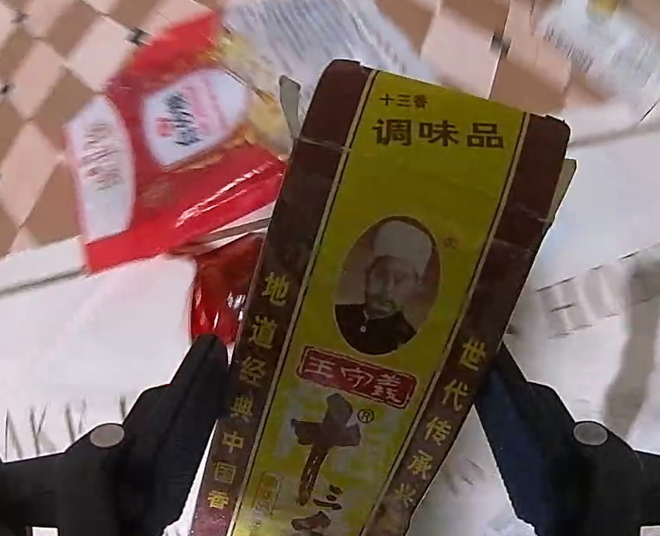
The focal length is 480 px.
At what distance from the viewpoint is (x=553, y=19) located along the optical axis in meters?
0.307

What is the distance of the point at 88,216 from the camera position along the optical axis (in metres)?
0.286

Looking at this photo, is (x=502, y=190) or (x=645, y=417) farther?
(x=645, y=417)

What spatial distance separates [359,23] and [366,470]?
30.4 centimetres

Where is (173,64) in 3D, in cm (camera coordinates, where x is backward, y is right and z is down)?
(-31.5, -11.8, -14.8)

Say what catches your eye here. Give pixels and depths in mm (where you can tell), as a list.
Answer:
- white tabletop (15,370): 260 mm
- clear printed wrapper (336,22)
- small red wrapper (221,294): 253 mm
- red snack wrapper (165,154): 294 mm

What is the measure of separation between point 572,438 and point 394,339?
0.139 ft

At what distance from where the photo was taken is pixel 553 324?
0.249 metres

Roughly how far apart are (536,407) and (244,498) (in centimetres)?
7.9

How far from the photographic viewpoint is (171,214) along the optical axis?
0.279 m

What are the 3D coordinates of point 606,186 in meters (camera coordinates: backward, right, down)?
(-0.268, 0.180, -0.050)

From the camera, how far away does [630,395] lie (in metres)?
0.234

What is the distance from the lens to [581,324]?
0.811 ft

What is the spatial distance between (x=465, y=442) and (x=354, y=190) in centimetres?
19.2

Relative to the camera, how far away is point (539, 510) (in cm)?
7.1

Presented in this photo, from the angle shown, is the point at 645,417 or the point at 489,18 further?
the point at 489,18

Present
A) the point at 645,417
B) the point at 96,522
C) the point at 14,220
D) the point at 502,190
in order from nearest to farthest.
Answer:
the point at 96,522
the point at 502,190
the point at 645,417
the point at 14,220

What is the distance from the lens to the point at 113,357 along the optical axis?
0.260 metres
